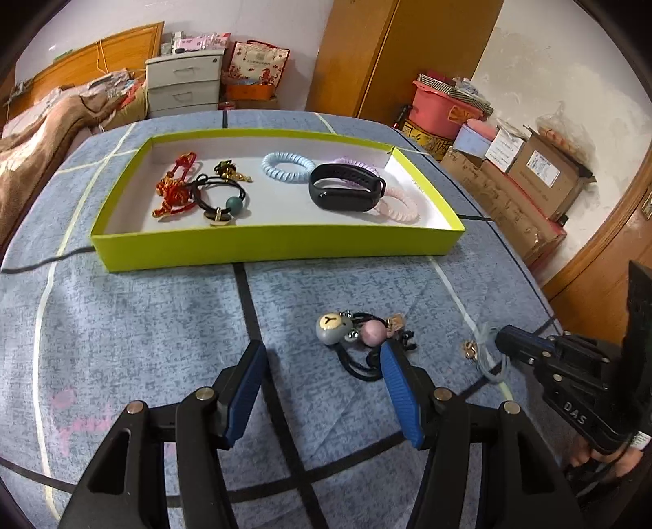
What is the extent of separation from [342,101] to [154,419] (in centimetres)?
132.8

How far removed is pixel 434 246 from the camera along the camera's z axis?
193 mm

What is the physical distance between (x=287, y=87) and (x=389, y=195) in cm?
169.9

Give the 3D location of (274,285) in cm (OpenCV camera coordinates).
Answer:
(-2.8, 0.3, 14.8)

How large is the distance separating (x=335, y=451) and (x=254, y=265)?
4.64 inches

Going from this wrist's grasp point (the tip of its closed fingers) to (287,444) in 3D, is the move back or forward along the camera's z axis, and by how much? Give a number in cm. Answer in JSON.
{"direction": "back", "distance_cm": 3.3}

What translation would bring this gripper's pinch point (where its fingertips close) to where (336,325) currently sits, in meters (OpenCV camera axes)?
(0.008, -0.011, 0.000)

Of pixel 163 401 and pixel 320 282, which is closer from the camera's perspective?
pixel 163 401

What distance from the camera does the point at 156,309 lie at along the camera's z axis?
4.73 inches

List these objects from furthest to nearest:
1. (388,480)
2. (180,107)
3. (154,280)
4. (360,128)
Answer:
(180,107), (360,128), (154,280), (388,480)

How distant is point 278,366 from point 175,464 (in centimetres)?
7.5

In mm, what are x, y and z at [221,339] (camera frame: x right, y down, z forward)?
(-53, 31, 123)

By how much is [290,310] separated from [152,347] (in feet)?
0.27

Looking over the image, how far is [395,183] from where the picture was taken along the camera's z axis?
0.26 m

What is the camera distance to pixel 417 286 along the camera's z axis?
0.584 ft

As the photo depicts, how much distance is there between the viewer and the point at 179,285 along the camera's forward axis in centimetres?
13.3

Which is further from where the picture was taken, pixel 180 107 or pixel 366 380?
pixel 180 107

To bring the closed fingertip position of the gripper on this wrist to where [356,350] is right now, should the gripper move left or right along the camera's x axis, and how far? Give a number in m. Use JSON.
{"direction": "right", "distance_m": 0.020}

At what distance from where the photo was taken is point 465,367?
14.4 cm

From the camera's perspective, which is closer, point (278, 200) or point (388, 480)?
point (388, 480)

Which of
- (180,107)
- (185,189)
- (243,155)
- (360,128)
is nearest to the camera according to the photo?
(185,189)

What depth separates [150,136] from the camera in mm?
236

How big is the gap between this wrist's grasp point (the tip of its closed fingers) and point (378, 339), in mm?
31

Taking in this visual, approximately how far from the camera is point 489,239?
0.26m

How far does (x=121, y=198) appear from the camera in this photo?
13.7 centimetres

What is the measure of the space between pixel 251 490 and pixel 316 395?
59 millimetres

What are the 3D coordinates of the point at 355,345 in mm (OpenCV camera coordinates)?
(19, 37, 139)
